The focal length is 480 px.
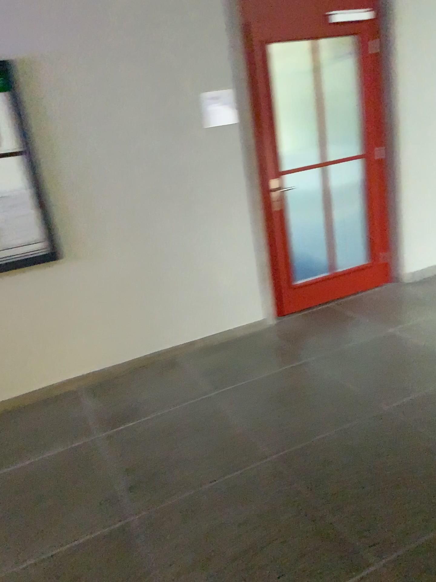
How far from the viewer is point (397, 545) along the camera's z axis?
1.69 meters

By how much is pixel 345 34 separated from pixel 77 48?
191 cm

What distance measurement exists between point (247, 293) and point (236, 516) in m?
1.91

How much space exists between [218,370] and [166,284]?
0.70 m

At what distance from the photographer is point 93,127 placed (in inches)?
115

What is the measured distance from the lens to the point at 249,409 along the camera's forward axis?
2.64 metres

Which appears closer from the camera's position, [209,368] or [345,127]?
[209,368]

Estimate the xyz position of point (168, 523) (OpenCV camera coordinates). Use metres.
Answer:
(-0.20, 0.96, 1.94)

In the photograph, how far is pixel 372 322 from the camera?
347 cm

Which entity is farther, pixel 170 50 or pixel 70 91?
pixel 170 50

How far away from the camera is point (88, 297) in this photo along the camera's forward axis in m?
3.12

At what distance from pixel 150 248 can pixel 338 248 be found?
5.98ft

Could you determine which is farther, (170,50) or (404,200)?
(404,200)

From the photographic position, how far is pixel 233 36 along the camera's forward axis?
3.17 metres

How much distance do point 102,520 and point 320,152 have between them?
2.89 metres

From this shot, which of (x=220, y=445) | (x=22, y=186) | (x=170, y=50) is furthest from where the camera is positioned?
(x=170, y=50)

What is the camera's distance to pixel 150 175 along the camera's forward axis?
10.2 ft

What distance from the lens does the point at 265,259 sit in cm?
363

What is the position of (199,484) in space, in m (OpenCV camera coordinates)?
(-0.08, 0.88, 2.13)

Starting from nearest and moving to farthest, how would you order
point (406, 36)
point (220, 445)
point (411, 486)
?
1. point (411, 486)
2. point (220, 445)
3. point (406, 36)

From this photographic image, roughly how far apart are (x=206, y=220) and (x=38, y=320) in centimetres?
129

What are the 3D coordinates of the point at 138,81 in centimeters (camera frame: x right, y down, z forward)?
(-48, -125, 296)

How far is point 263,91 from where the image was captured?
329cm
